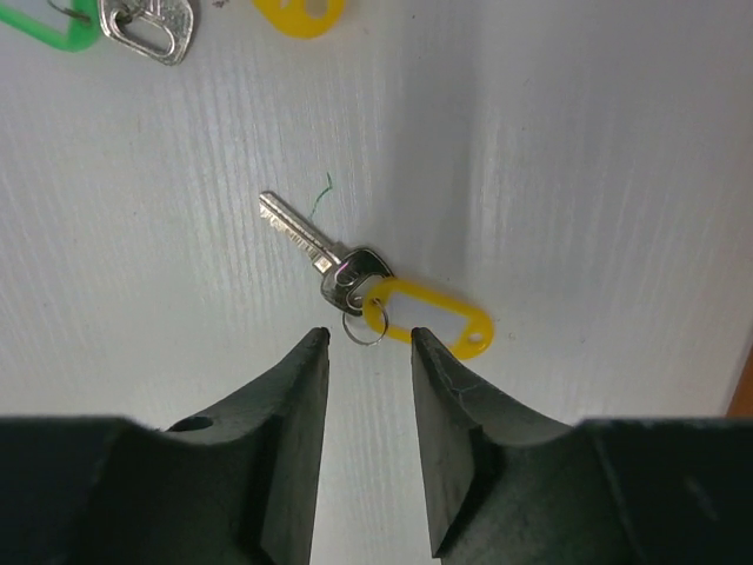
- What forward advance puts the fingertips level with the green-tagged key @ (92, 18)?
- 50 mm.
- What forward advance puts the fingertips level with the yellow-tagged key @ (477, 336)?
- 8 mm.
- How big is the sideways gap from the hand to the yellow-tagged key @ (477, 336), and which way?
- That's 38 mm right.
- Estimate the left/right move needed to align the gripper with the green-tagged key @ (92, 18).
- I'd say 73 mm left.
